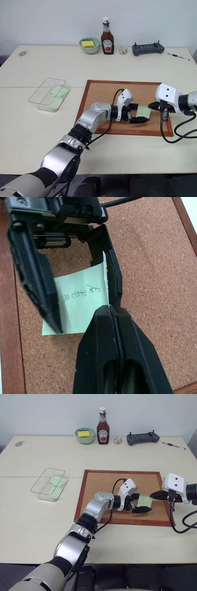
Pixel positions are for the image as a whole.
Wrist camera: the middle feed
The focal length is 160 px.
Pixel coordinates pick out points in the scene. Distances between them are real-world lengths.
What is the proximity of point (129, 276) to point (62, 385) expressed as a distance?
0.142 meters

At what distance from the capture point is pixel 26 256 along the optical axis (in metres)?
0.099

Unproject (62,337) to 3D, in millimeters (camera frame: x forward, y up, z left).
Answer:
(159, -42, 36)

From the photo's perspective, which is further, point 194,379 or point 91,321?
point 194,379

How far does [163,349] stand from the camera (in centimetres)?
18.8

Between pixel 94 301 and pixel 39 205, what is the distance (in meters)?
0.075

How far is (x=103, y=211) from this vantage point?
0.136 metres

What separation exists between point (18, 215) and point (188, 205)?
0.336 m

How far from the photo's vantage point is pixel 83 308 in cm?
11.8

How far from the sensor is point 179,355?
19.2 cm

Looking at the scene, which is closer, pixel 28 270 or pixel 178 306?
pixel 28 270

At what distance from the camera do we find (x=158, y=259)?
0.748 feet

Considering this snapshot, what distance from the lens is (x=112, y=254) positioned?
14.9cm

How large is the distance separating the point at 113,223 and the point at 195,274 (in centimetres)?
14.0

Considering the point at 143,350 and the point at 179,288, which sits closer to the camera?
the point at 143,350

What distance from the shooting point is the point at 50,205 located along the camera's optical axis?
0.357ft

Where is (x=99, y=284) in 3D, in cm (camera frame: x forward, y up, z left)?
(11.6, 0.8, -0.1)
